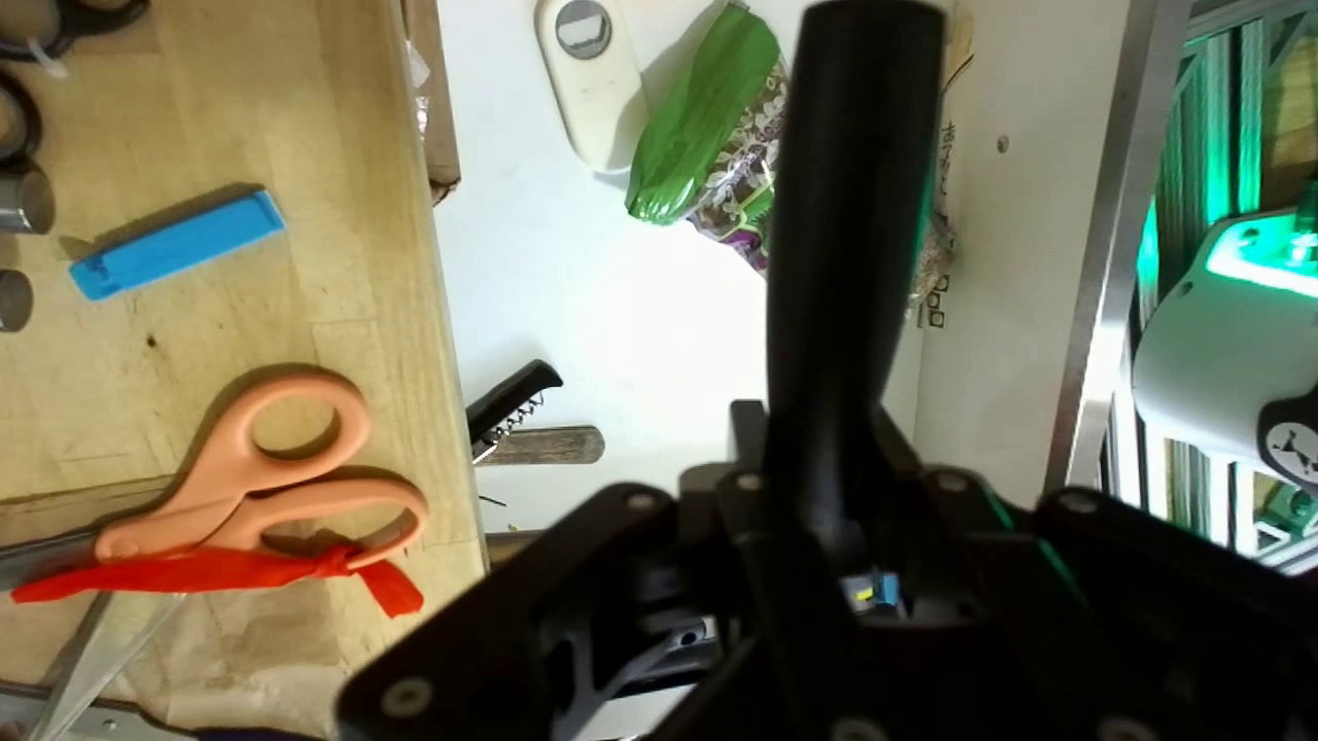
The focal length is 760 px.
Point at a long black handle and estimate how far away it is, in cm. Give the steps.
Location: (853, 181)
Endpoints: (771, 265), (909, 279)
Size in pixels = sqrt((909 - 771)^2 + (279 - 265)^2) = 139 px
Actual size: about 2.5 cm
Distance from the camera = focal length * actual size / size in pixels = 760 * 2.5 / 139 = 13.7 cm
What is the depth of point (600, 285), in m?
0.487
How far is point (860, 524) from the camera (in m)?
0.148
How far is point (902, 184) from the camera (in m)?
0.129
